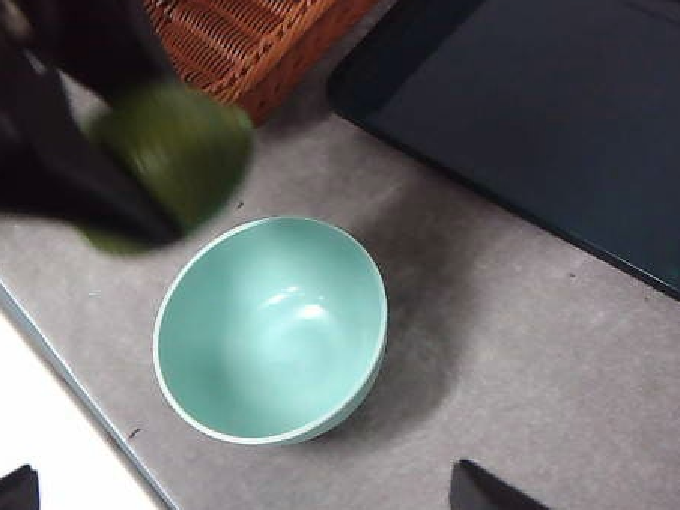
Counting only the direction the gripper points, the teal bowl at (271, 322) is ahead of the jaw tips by twenty-five centimetres.
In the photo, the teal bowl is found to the right of the gripper.
